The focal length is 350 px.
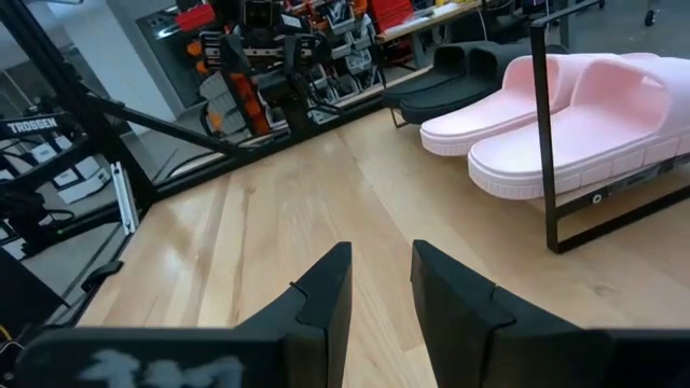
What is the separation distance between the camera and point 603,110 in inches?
11.56

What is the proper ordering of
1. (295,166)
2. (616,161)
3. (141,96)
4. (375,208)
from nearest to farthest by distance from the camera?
(616,161), (375,208), (295,166), (141,96)

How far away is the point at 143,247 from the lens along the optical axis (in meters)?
0.59

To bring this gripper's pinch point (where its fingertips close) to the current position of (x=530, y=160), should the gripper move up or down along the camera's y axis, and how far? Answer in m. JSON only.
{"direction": "up", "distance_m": 0.047}

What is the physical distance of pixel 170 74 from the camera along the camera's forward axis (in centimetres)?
531.1

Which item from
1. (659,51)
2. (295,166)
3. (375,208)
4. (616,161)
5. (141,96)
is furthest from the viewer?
(141,96)

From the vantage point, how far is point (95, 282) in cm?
53.7

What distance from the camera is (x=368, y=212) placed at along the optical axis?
0.43m

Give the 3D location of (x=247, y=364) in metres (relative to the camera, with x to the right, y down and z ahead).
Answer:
(-0.010, 0.017, 0.035)

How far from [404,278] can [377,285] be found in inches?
1.05

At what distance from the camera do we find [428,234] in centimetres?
36.8

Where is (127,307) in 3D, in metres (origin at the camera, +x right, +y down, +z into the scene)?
(-0.279, 0.142, 0.440)

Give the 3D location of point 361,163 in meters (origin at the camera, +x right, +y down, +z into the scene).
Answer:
(0.024, -0.054, 0.569)

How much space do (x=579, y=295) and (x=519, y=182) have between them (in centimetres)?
9.5

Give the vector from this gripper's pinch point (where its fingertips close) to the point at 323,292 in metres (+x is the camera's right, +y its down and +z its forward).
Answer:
(-0.015, 0.001, -0.038)

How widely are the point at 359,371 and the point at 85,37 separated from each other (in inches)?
249.10

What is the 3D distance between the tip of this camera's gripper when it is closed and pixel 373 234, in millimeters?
291

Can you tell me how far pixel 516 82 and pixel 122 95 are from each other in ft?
20.25

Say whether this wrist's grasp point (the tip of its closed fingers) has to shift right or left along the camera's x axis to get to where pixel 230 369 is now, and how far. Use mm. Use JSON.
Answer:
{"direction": "left", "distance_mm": 23}

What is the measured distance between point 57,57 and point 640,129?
820 millimetres

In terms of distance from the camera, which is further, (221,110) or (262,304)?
(221,110)

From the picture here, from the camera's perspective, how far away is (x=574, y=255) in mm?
285

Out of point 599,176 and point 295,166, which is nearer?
point 599,176

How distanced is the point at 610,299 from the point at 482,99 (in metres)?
0.28

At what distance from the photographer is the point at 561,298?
26.3 cm

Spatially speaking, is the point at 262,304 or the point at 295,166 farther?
the point at 295,166

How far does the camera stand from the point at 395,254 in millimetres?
359
